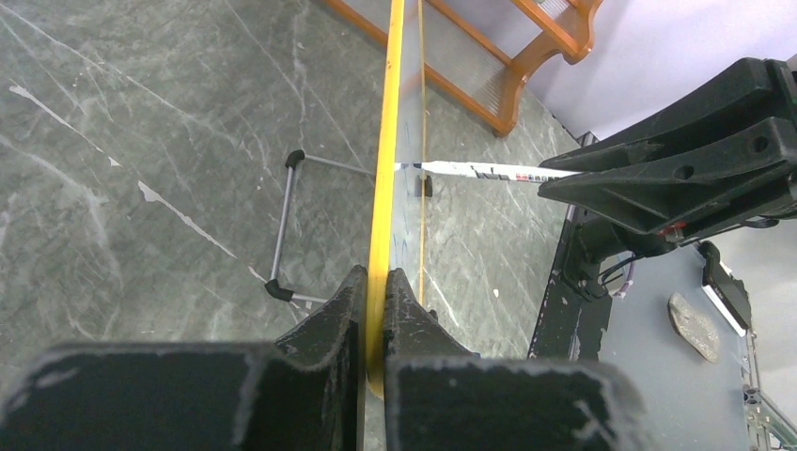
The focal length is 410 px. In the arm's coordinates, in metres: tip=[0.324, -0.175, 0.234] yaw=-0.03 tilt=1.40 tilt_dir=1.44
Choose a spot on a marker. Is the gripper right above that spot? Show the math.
Marker: at (510, 173)
Where the gripper would land: (246, 362)
Error right in the picture ≈ 0.105 m
Error up in the picture ≈ 0.098 m
Picture right, in the arm's axes = (cos(yaw), sin(yaw)) = (cos(-0.03), sin(-0.03)) = (1.000, -0.030)
Picture up, in the arm's axes = (-sin(yaw), cos(yaw)) = (0.030, 1.000)
Move = error right · picture right + error up · picture up = 0.105 · (1.000, -0.030) + 0.098 · (0.030, 1.000) = (0.108, 0.095) m
Goal = tip + move = (0.324, -0.175) + (0.108, 0.095) = (0.432, -0.080) m
Distance to move = √(0.108² + 0.095²) = 0.144 m
Lined up (within 0.02 m)? 0.144 ≥ 0.02, so no
